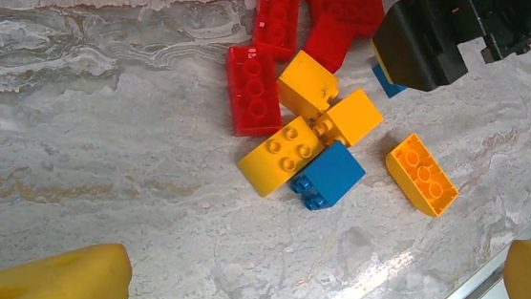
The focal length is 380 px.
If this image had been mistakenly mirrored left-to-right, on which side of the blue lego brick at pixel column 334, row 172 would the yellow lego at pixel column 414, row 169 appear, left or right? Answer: left
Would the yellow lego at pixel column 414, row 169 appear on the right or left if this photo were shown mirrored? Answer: left
